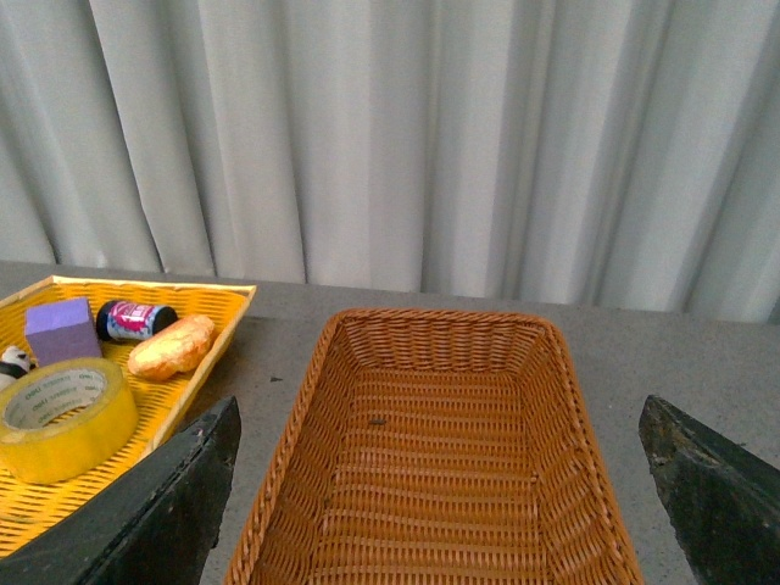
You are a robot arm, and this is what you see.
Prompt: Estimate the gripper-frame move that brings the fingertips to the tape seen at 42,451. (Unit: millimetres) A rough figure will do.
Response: 293 left, 234 down, 199 forward

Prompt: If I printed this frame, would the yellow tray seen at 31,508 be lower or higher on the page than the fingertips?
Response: lower

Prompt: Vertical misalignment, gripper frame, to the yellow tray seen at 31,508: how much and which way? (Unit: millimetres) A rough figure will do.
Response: 272 down

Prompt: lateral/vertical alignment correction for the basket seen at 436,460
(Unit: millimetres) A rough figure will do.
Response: 31 right, 262 down

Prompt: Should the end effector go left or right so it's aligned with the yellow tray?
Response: left

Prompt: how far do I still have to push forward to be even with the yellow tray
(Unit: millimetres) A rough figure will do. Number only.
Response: 174

